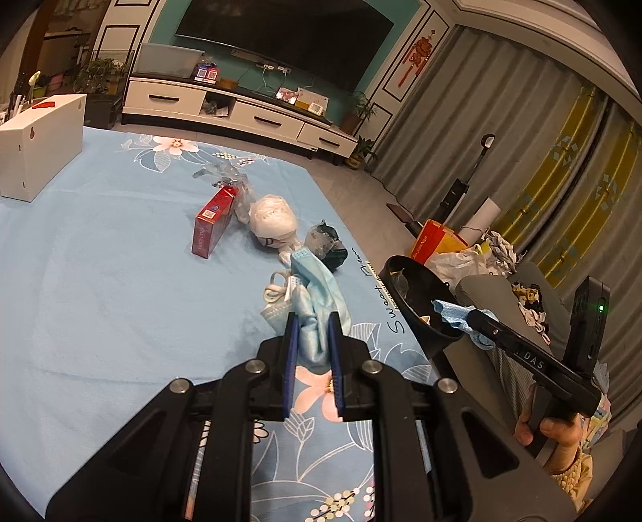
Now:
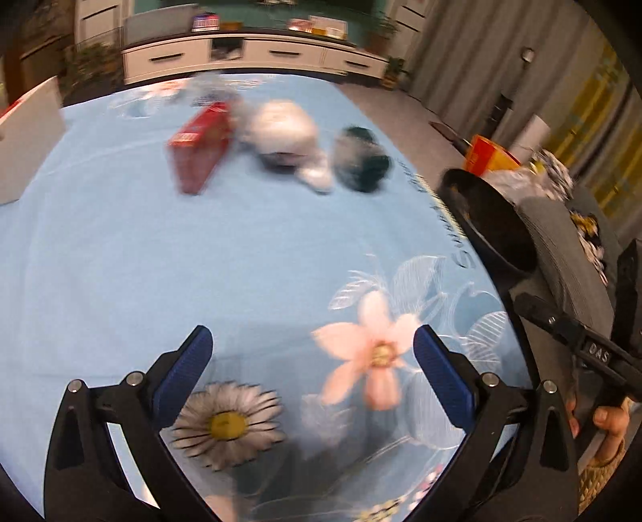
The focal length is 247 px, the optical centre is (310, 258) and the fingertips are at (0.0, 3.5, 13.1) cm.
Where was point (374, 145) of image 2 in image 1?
[336, 241]
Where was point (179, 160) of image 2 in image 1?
[200, 230]
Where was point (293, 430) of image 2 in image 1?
[272, 430]
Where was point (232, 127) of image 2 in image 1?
[236, 209]
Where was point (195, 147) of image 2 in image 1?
[213, 223]
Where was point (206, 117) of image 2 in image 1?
[222, 199]
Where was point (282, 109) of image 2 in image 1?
[276, 205]
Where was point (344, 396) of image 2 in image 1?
[308, 409]
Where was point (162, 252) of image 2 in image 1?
[181, 297]
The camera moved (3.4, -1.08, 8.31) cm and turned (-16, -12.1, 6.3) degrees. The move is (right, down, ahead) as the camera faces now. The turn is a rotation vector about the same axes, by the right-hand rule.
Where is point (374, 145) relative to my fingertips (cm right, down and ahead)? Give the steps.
In image 1: (336, 241)
Lens distortion: too large to triangulate
Depth ~ 20.8 cm
Right of the camera ~ 5.9 cm
Down from the camera ~ -10.4 cm
Offset = (right, down, depth) - fingertips = (5.9, -10.4, 20.8) - (0.0, 3.5, 13.1) = (5.9, -13.9, 7.7) cm
Between the fingers? no
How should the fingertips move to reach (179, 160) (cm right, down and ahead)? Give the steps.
In image 1: (200, 230)
Lens distortion: too large to triangulate
Depth ~ 16.3 cm
Right of the camera ~ -10.3 cm
Down from the camera ~ -7.7 cm
Offset = (right, down, depth) - fingertips = (-10.3, -7.7, 16.3) - (0.0, 3.5, 13.1) = (-10.3, -11.2, 3.2) cm
Between the fingers? no
